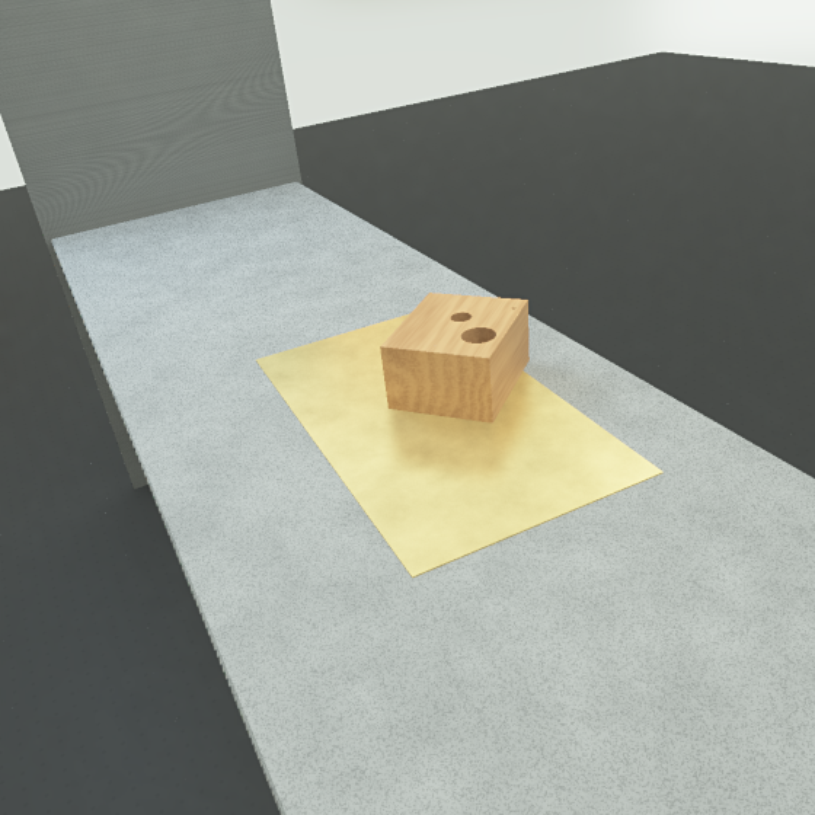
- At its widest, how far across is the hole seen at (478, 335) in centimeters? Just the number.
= 3.7
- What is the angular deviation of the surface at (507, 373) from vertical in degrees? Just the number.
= 0
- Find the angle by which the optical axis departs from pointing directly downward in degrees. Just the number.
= 59
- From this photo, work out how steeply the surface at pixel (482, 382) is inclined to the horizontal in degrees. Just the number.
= 90
